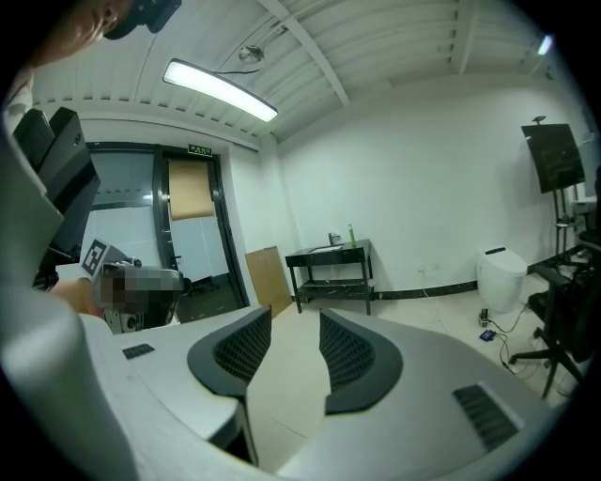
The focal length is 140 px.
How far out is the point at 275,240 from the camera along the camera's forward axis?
2.199 m

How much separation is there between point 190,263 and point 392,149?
269.6cm

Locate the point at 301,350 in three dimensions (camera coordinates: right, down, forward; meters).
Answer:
(0.039, 1.053, 1.136)

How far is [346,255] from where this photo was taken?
4.333 feet

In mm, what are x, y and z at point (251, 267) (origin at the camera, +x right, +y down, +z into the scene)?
(-588, 358, 1730)

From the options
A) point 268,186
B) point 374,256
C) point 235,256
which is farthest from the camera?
point 268,186

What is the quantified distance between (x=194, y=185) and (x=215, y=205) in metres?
0.387

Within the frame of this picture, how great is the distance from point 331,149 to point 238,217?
1.527 m

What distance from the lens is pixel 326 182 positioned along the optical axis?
1816 millimetres

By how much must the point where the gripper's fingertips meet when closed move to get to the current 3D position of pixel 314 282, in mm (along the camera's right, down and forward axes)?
(240, 568, 1872)

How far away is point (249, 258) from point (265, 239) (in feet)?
1.377

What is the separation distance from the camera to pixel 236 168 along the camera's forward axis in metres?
1.794

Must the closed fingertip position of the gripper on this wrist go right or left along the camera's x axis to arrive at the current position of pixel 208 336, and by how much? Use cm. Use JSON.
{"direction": "left", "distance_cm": 3.9}

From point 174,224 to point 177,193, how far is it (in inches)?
15.97

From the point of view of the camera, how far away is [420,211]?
1.258 m

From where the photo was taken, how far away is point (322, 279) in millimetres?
2011

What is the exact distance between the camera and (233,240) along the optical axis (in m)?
1.882

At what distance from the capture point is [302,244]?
85.85 inches

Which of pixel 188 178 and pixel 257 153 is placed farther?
pixel 257 153

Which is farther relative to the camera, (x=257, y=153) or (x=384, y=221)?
(x=257, y=153)

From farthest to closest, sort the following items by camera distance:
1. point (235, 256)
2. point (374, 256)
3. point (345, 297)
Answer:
point (235, 256)
point (374, 256)
point (345, 297)

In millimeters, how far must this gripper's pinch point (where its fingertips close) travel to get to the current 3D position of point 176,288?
153

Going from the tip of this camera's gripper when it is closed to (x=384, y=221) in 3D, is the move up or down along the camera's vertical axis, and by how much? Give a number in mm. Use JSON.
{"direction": "up", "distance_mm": 258}

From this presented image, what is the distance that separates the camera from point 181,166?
4.705 ft

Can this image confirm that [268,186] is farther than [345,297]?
Yes

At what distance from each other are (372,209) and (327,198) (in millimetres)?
598

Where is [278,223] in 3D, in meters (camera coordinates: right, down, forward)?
(-0.293, -0.238, 2.124)
